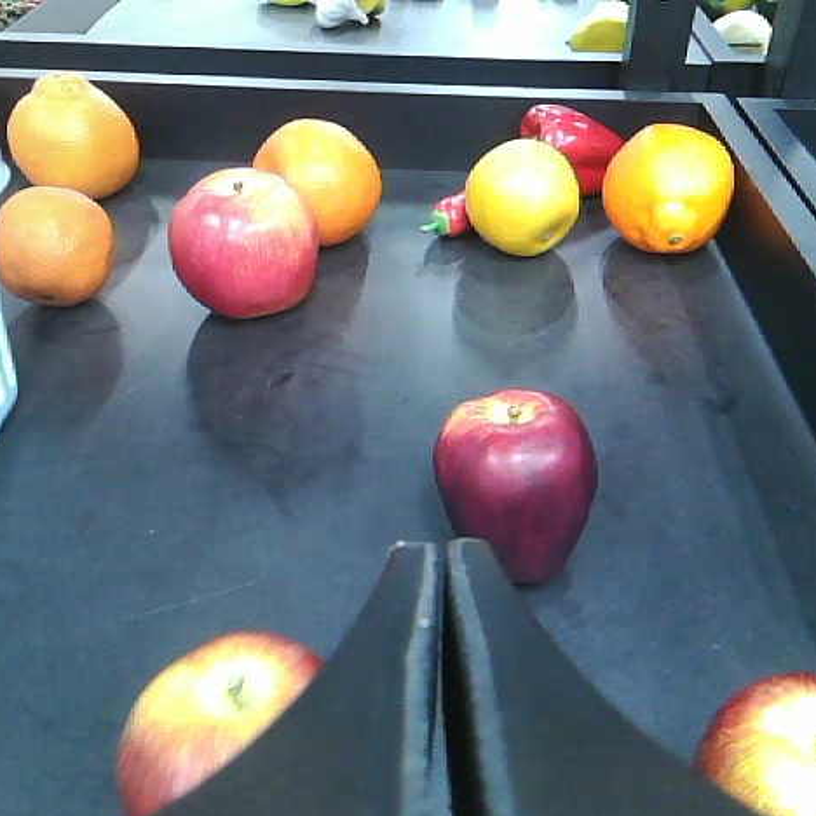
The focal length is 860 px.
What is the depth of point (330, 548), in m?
0.428
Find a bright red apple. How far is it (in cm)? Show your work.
Location: (513, 448)
Edge pixels: (492, 394), (550, 577)
Apparent size = sqrt((550 - 492)^2 + (577 - 394)^2) = 192 px
Physical size: about 8.8 cm
Distance from the camera = focal length * physical size / apparent size = 860 * 8.8 / 192 = 39.4 cm
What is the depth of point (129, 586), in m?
0.406
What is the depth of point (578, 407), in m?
0.506
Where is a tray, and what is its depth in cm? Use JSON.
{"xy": [196, 475], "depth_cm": 46.7}
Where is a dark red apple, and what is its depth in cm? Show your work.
Location: (241, 236)
Edge pixels: (243, 168), (243, 318)
Apparent size = 318 - 168 = 150 px
Physical size: about 9.9 cm
Distance from the camera = focal length * physical size / apparent size = 860 * 9.9 / 150 = 56.8 cm
